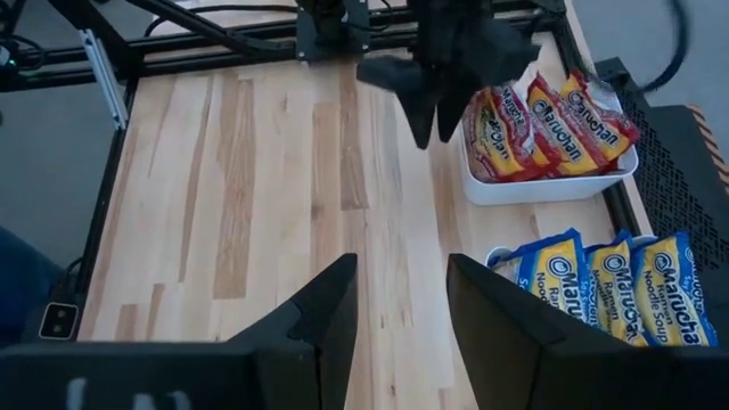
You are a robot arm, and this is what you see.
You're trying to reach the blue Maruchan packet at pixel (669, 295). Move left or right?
right

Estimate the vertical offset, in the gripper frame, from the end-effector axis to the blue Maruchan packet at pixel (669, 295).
0.149 m down

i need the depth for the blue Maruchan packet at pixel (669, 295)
0.353 m

